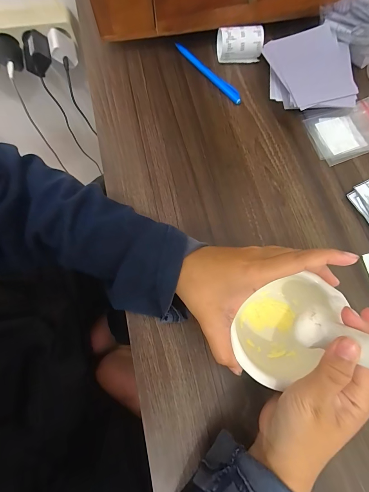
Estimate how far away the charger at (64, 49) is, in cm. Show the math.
Endpoints: (51, 28), (75, 67)
Physical span: about 8.2 cm
Apparent span = sqrt((75 - 51)^2 + (67 - 28)^2) = 46 px
Focal length: about 260 px
Depth = focal length * physical span / apparent span = 260 * 8.2 / 46 = 46.3 cm
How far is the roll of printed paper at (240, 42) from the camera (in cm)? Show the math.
Endpoints: (216, 44), (263, 44)
Physical span: about 6.6 cm
Apparent span = 263 - 216 = 47 px
Depth = focal length * physical span / apparent span = 260 * 6.6 / 47 = 36.5 cm
